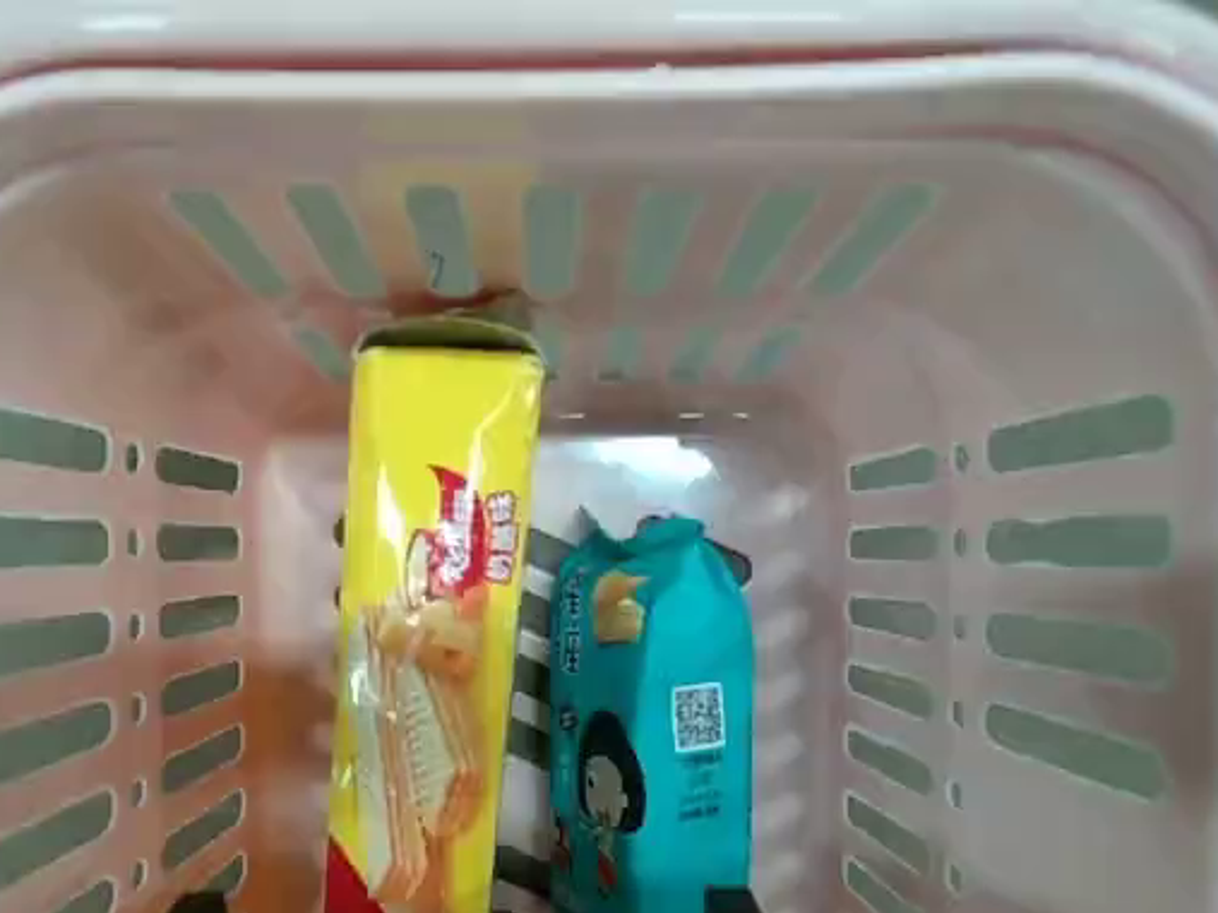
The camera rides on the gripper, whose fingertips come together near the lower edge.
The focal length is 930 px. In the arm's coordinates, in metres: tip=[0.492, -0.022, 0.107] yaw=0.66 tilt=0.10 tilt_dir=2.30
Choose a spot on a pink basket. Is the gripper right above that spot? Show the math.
Pink basket: pixel (472, 61)
Going straight down, the gripper lands at: (476, 893)
Gap right in the image ~ 0.004 m
Gap up in the image ~ 0.112 m
Image right, in the arm's axes = (cos(yaw), sin(yaw)) = (cos(0.66), sin(0.66)) = (0.790, 0.613)
Image up, in the arm's axes = (-sin(yaw), cos(yaw)) = (-0.613, 0.790)
Move = gap right * image right + gap up * image up = 0.004 * (0.790, 0.613) + 0.112 * (-0.613, 0.790) = (-0.065, 0.091) m
Goal = tip + move = (0.492, -0.022) + (-0.065, 0.091) = (0.427, 0.069) m
Length of the move = sqrt((-0.065)**2 + 0.091**2) = 0.112 m
Lined up (within 0.02 m)? 0.112 >= 0.02, so no
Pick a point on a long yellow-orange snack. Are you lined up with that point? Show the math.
Long yellow-orange snack: pixel (438, 700)
Going straight down, the gripper lands at: (476, 893)
Gap right in the image ~ -0.006 m
Gap up in the image ~ 0.034 m
Image right, in the arm's axes = (cos(yaw), sin(yaw)) = (cos(0.66), sin(0.66)) = (0.790, 0.613)
Image up, in the arm's axes = (-sin(yaw), cos(yaw)) = (-0.613, 0.790)
Move = gap right * image right + gap up * image up = -0.006 * (0.790, 0.613) + 0.034 * (-0.613, 0.790) = (-0.026, 0.023) m
Goal = tip + move = (0.492, -0.022) + (-0.026, 0.023) = (0.466, 0.001) m
Length of the move = sqrt((-0.026)**2 + 0.023**2) = 0.035 m
Lined up (within 0.02 m)? 0.035 >= 0.02, so no
